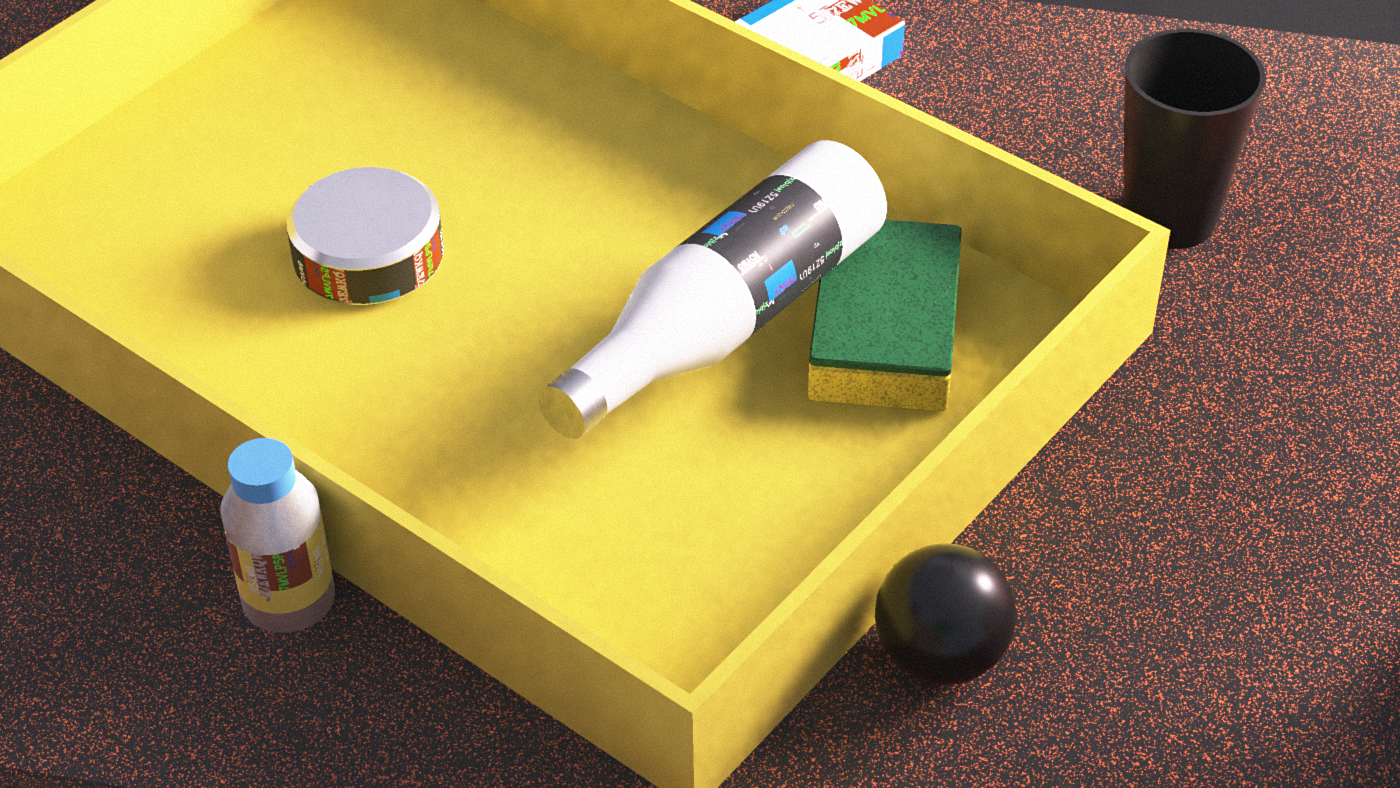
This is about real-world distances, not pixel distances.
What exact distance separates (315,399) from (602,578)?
201 mm

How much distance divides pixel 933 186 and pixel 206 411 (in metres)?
0.428

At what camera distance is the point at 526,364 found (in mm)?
1298

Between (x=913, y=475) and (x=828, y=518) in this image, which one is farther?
(x=828, y=518)

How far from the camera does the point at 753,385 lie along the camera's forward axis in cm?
128.6

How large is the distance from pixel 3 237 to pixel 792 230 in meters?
0.468

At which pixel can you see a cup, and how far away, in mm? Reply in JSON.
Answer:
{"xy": [1183, 144], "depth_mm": 1297}

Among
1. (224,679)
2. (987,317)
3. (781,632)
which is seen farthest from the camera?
(987,317)

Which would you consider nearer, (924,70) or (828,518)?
(828,518)

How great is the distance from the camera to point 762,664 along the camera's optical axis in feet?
3.559

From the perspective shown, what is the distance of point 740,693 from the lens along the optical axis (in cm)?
108.0

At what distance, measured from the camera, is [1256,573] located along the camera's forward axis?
47.06 inches

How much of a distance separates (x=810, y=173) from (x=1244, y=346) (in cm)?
25.9

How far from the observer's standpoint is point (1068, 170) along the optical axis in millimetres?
1411

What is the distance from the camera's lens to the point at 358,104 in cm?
145.5

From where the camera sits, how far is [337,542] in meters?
1.181

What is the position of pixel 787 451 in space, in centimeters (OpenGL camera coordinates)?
(4.6, -3.0, -125.2)

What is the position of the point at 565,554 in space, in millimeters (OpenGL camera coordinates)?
(-68, -81, -1204)
